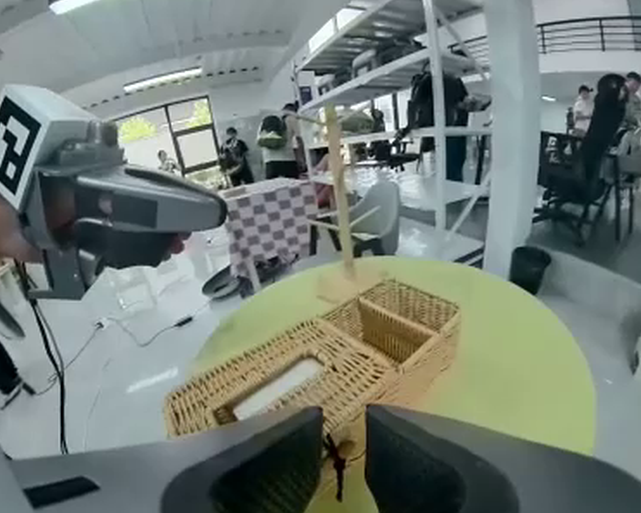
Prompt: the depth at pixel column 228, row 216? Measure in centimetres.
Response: 168.5 centimetres

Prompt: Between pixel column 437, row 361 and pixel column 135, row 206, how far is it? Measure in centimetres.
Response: 31.4 centimetres

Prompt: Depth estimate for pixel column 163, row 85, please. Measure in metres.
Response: 4.465 metres

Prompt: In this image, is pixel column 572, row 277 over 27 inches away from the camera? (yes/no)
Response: yes

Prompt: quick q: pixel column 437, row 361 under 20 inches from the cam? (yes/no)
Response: yes

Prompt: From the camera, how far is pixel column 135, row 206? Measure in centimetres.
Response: 16.2 centimetres

